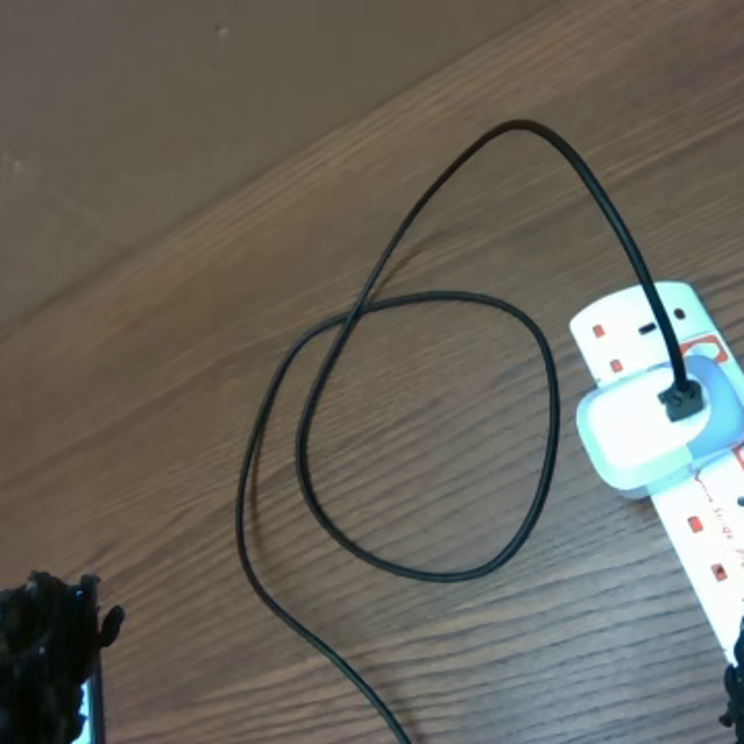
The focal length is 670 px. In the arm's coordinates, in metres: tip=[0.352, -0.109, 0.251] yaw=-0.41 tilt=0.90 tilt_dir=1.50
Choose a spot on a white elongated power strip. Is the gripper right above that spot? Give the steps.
White elongated power strip: at (738, 513)
Where the gripper would land: (636, 640)
Offset right in the picture ≈ 0.053 m
Offset up in the picture ≈ 0.051 m
Picture right, in the arm's axes = (cos(yaw), sin(yaw)) = (cos(-0.41), sin(-0.41)) = (0.917, -0.399)
Picture up, in the arm's axes = (-sin(yaw), cos(yaw)) = (0.399, 0.917)
Move = offset right * picture right + offset up * picture up = 0.053 * (0.917, -0.399) + 0.051 * (0.399, 0.917) = (0.069, 0.026) m
Goal = tip + move = (0.352, -0.109) + (0.069, 0.026) = (0.421, -0.083) m
Length of the move = sqrt(0.069^2 + 0.026^2) = 0.074 m
Lined up (within 0.02 m)? 0.074 >= 0.02, so no
